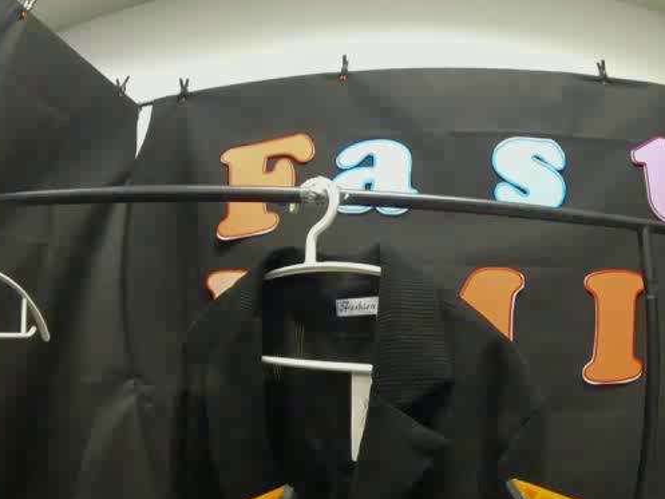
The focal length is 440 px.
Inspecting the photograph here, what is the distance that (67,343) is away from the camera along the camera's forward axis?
0.966 m

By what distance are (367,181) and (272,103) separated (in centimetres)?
46.4

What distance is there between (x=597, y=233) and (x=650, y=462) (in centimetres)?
73.4

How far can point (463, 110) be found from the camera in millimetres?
1160

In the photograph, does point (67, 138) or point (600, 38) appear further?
point (600, 38)

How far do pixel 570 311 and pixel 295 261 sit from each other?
77.2 centimetres

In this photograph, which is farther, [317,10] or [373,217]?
[317,10]

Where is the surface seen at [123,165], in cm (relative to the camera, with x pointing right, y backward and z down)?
(-67.1, -122.9, -31.4)

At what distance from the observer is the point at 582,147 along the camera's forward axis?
103.0 cm

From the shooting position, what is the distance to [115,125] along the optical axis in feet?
3.988

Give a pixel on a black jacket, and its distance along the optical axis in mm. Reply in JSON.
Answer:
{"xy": [403, 439], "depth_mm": 269}

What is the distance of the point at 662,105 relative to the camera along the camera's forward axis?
997 mm

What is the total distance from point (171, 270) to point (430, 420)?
3.462ft

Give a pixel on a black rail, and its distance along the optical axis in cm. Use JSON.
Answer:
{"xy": [427, 202], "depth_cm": 44.9}

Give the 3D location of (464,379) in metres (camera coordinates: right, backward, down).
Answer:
(0.094, -0.283, 0.106)

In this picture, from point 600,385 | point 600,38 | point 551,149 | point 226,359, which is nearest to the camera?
point 226,359

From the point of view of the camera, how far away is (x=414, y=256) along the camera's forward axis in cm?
105.0

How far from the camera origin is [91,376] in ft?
3.190

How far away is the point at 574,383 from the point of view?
84.3cm
